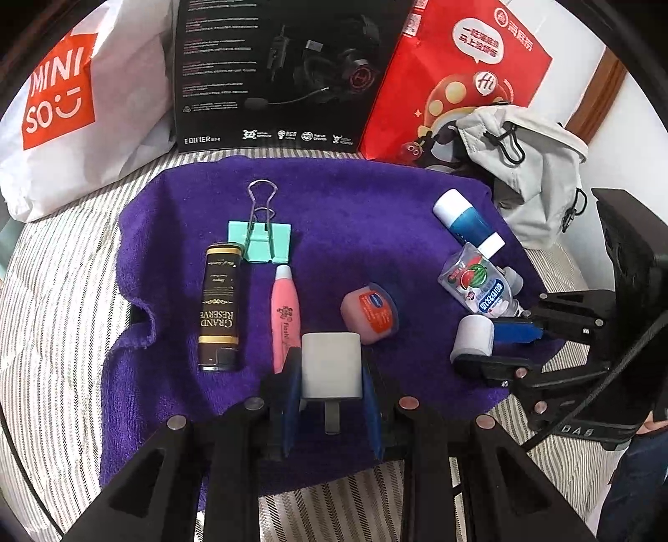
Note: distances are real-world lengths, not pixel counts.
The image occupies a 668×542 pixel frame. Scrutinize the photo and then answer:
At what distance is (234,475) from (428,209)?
0.862ft

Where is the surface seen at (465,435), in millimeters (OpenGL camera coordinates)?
(43, -47, -64)

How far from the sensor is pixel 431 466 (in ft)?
0.166

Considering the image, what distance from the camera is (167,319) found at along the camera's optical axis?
4.61 inches

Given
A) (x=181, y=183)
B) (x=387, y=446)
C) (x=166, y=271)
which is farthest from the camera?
(x=181, y=183)

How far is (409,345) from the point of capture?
0.163 metres

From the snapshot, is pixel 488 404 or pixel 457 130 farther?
pixel 457 130

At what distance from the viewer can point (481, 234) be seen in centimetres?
20.3

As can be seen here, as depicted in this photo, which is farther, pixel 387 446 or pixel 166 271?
pixel 166 271

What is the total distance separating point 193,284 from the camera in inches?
5.77

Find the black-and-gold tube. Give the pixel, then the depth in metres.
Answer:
(219, 309), 0.132 metres

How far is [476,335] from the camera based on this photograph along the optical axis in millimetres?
149

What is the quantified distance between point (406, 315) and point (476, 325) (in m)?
0.051

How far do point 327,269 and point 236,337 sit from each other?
0.258 ft

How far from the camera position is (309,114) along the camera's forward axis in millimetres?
222

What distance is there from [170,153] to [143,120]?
66mm

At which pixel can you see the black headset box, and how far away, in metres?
(284, 71), 0.172 metres

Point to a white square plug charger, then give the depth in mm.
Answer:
(331, 366), 104 mm

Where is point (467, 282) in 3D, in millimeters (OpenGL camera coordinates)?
(101, 4, -170)

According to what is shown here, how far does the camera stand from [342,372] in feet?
0.337

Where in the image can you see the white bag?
[59,90]
